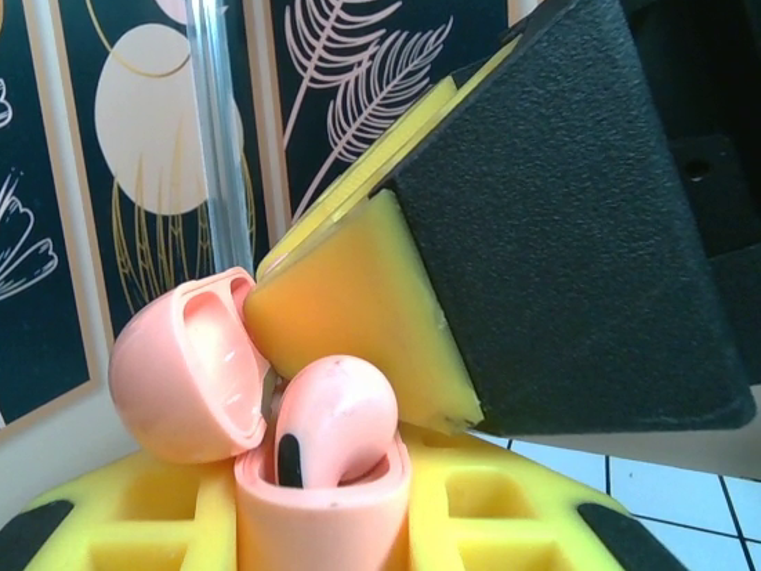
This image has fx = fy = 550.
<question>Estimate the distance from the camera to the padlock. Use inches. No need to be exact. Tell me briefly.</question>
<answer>I don't see any padlock in this image.</answer>
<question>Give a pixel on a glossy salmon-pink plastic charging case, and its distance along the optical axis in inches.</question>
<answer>(188, 385), 3 in</answer>
